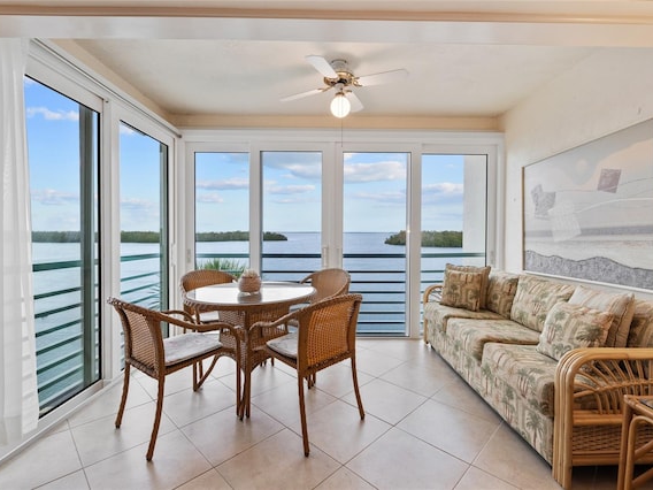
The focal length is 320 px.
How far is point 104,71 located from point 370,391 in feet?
10.9

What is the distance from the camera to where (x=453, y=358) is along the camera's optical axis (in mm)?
2665

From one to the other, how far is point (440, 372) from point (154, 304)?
296cm

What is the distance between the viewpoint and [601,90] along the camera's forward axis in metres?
2.25

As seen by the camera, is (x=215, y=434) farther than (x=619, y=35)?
Yes

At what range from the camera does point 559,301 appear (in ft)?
7.39

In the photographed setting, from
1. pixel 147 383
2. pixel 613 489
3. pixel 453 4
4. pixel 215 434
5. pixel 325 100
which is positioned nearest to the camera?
pixel 453 4

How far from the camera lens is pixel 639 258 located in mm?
1935

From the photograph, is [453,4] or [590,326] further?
[590,326]

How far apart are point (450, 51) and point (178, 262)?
3.40 metres

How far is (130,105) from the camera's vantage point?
9.08 feet

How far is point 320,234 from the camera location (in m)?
3.73

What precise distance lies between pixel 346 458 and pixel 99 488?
121cm

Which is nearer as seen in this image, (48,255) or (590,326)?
(590,326)

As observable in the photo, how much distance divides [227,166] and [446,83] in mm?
2526

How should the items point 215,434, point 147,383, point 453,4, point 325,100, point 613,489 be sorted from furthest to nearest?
point 325,100 → point 147,383 → point 215,434 → point 613,489 → point 453,4

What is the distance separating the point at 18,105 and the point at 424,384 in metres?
3.16

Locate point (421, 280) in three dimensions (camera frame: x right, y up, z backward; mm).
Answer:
(1131, -416, -3725)

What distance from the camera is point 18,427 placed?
5.39 feet

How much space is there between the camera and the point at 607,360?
1.50 metres

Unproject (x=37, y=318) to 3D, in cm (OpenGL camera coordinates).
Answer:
(-182, -46, -203)

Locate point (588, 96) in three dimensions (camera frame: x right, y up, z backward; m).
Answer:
(2.00, 1.14, -2.36)

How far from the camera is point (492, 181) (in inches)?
145
